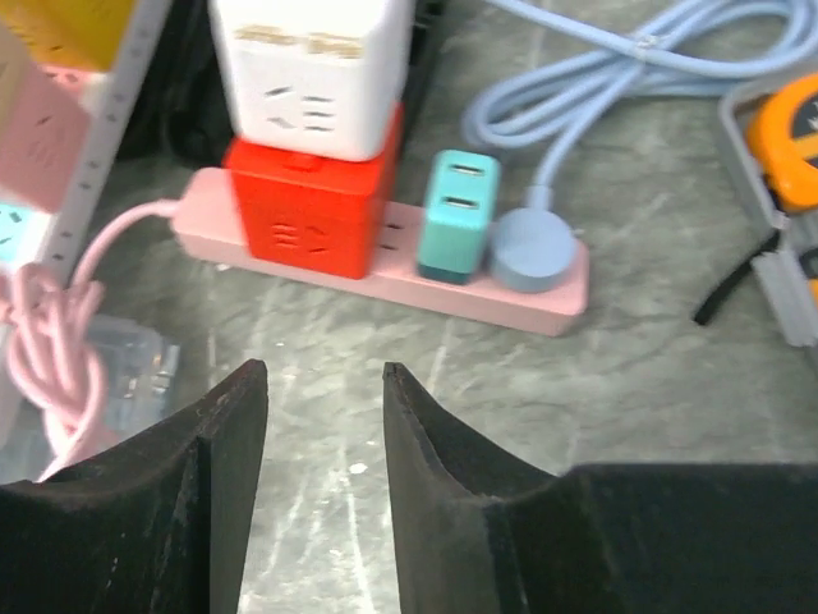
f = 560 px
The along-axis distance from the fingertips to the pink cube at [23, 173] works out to 0.130 meters.
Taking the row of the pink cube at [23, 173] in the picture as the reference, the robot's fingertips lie below it.
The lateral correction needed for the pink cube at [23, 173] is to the left.
